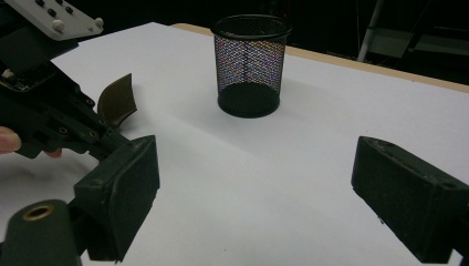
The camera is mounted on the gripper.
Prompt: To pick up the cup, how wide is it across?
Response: Around 7.5 centimetres, I'd say.

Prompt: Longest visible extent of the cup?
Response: Around 12.5 centimetres long.

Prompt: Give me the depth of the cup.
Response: The cup sits about 23.2 centimetres away.

